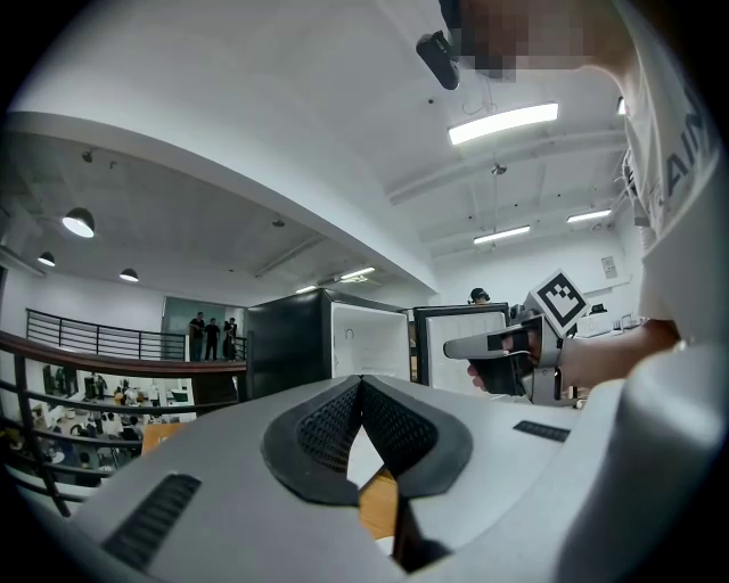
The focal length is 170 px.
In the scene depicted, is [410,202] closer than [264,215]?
No

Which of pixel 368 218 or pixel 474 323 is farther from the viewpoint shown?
pixel 368 218

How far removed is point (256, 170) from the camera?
3.252 feet

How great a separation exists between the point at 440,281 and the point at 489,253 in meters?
1.603

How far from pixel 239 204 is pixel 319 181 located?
1.630 metres

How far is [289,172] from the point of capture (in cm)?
124.3

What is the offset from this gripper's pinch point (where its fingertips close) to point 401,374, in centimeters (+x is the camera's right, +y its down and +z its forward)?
(13.6, 23.5, 44.8)

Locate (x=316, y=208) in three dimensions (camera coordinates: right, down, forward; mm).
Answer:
(-397, -746, 1438)

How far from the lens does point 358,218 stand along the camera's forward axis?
2002 millimetres

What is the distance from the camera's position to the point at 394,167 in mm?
2414

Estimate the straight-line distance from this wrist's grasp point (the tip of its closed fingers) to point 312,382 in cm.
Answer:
19.9

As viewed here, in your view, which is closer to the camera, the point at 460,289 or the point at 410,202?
the point at 410,202

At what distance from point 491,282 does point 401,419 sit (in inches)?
203.50

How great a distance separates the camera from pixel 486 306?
0.570 meters

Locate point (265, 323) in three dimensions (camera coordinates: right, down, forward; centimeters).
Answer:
(-22.5, 7.7, 37.9)

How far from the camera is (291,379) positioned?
296mm

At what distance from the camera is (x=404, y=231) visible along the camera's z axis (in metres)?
3.285

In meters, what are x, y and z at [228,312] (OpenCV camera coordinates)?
(-3.944, 0.628, 4.408)

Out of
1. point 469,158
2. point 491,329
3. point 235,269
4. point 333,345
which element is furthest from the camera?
point 235,269

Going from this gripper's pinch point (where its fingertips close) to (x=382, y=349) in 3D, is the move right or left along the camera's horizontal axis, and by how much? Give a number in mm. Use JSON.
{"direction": "right", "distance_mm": 73}

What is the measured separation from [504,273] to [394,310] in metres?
4.923

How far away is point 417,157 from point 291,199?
218.8 centimetres

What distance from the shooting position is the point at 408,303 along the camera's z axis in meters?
5.064

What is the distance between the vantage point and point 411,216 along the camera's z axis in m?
3.440

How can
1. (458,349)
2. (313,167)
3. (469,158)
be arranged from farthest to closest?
(469,158) → (313,167) → (458,349)

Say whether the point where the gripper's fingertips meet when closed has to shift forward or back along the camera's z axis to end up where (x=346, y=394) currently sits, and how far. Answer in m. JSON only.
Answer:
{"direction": "back", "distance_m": 0.021}

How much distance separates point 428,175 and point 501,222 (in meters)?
2.439
